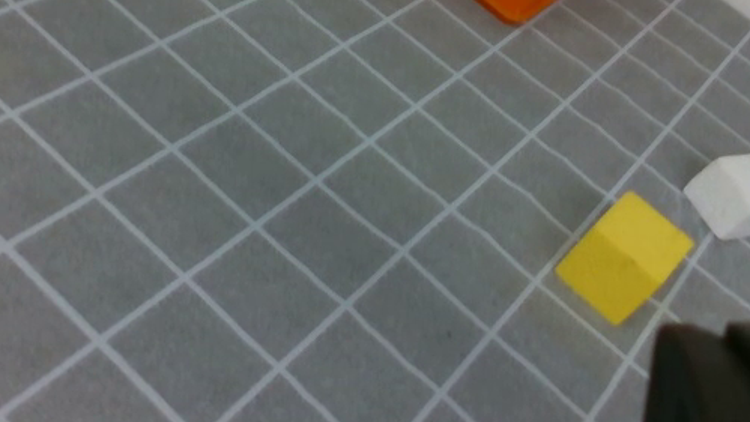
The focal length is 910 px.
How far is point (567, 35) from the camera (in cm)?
53.3
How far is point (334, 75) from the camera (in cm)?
43.9
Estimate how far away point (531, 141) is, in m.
0.458
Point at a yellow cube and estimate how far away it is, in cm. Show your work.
Pixel: (633, 250)
Opposite edges: (587, 300), (662, 216)
Size in the image = √((662 - 587)² + (300 - 216)²) = 113 px
Real size ≈ 4.9 cm
Distance = focal length × real size / size in the image = 910 × 4.9 / 113 = 39.5 cm
